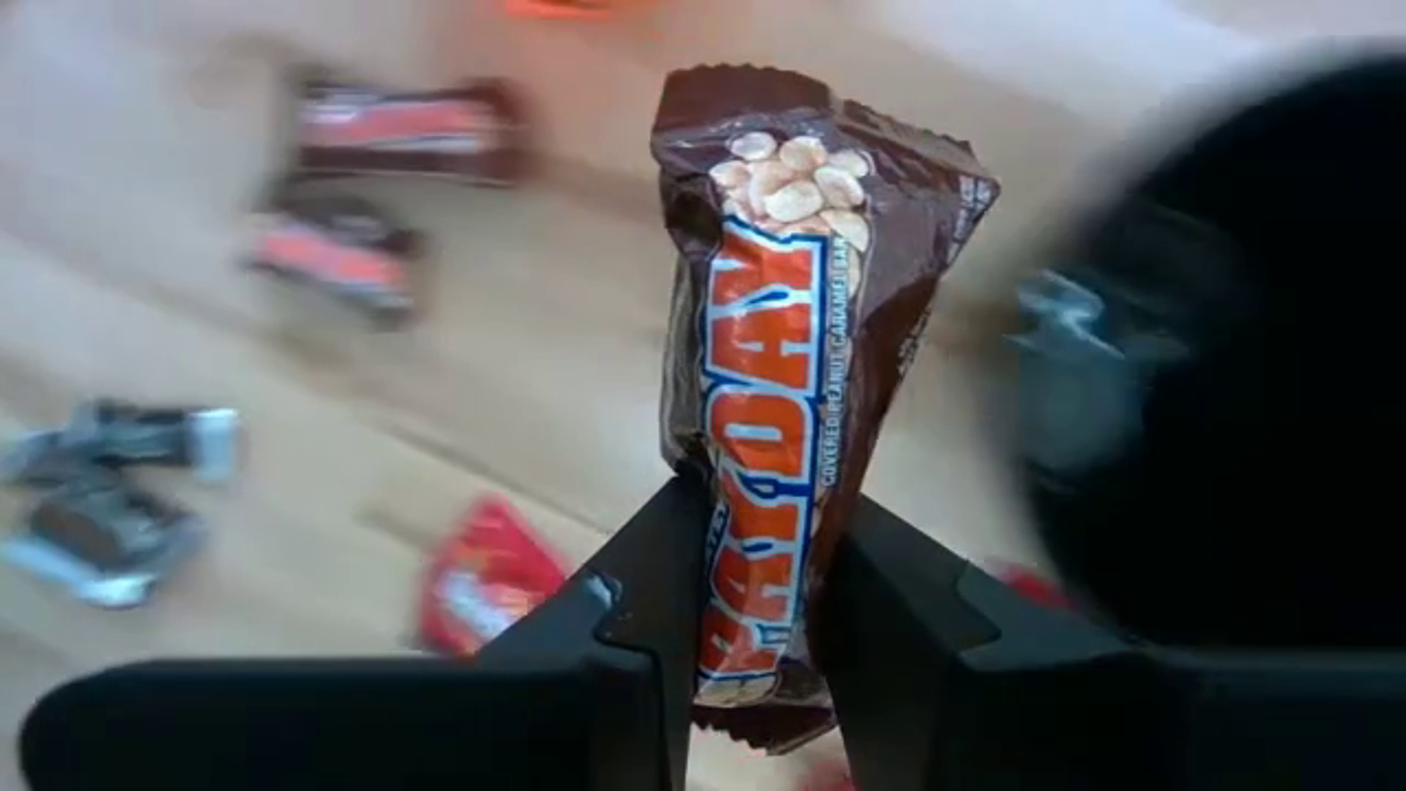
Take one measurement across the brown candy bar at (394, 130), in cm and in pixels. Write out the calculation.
Actual span ~ 8.6 cm
Edge pixels: (297, 128), (525, 133)
Span in pixels = sqrt((525 - 297)**2 + (133 - 128)**2) = 228 px
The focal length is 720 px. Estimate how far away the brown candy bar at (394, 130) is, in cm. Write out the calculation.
Distance from the camera = focal length * actual span / span in pixels = 720 * 8.6 / 228 = 27.2 cm
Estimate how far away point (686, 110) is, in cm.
8.8
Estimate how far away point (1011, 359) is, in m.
0.27
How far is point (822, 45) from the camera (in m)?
0.26
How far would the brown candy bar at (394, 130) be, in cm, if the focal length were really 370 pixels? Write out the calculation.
Distance from the camera = focal length * actual span / span in pixels = 370 * 8.6 / 228 = 14.0 cm
